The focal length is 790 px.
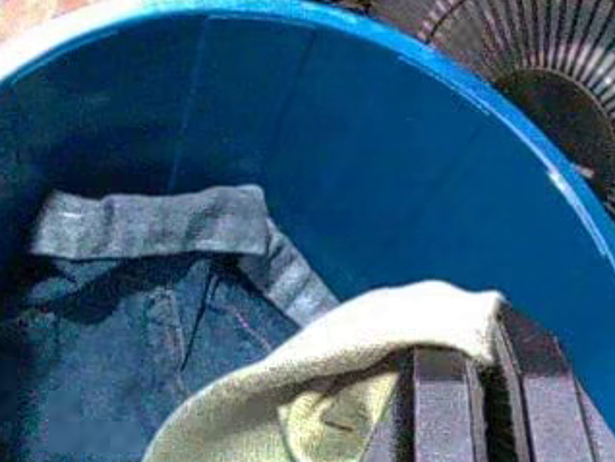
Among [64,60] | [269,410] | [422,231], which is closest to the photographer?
[269,410]

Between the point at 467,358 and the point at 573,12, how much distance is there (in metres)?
0.325

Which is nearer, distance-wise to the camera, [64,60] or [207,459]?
[207,459]

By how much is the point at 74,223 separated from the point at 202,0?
121 millimetres

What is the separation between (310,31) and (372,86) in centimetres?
3.9

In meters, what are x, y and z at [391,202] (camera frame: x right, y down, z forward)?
(0.045, -0.015, 0.414)

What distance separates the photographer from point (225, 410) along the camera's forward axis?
115 mm

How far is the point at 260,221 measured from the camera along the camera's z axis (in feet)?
1.422

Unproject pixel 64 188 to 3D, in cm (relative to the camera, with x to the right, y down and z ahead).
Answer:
(-11.4, -2.0, 38.5)

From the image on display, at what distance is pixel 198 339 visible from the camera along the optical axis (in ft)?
1.363

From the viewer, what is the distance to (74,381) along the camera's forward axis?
376mm

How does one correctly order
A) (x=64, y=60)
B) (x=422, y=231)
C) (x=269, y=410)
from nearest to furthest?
(x=269, y=410) < (x=64, y=60) < (x=422, y=231)

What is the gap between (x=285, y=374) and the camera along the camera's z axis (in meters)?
0.109

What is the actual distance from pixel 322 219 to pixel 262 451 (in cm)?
32.9

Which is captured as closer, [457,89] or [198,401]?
[198,401]

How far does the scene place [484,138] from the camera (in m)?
0.362

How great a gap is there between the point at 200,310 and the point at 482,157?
166 millimetres

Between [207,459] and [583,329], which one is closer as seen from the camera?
[207,459]

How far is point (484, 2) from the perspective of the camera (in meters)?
0.405

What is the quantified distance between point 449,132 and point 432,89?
0.075 ft

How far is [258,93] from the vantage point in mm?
388

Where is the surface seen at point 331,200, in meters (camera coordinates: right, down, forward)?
(0.014, -0.017, 0.433)

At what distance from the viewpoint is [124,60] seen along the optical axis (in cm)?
34.1
